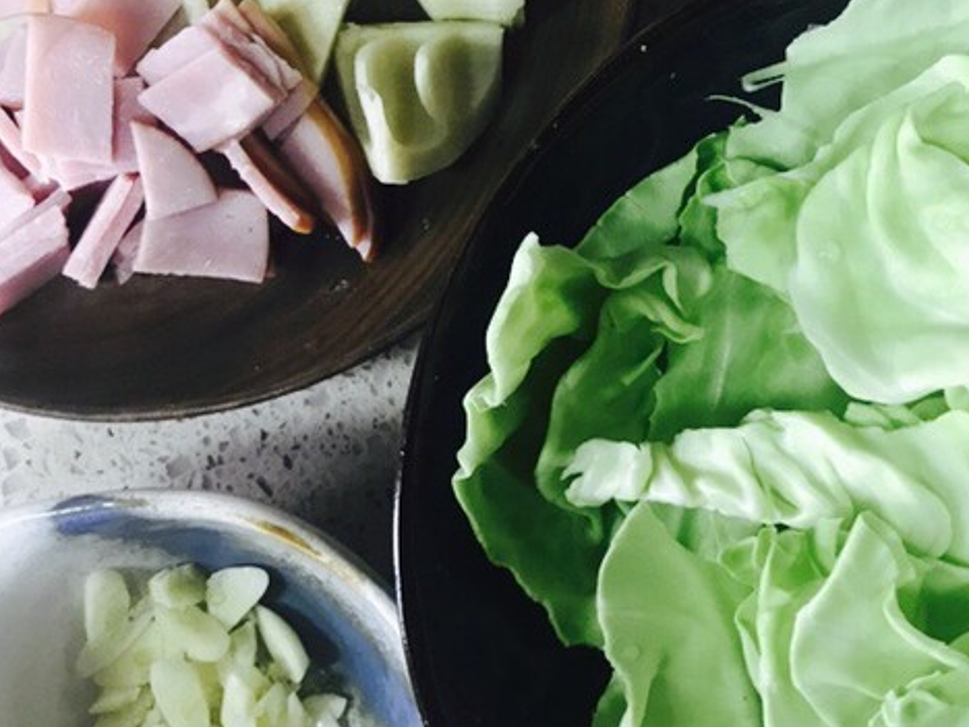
What depth does the camera see the ham slice @ [69, 90] at? No need to be exact. Answer: 44 centimeters
How long is the diced ham @ [334, 175] from one end to the other? No need to be exact. Answer: 3 centimeters
What is the distance between the camera and the diced ham @ [334, 175]? No need to be exact. Answer: 44 centimeters
The ham slice @ [69, 90]: how long? No need to be exact. Answer: 3 centimeters
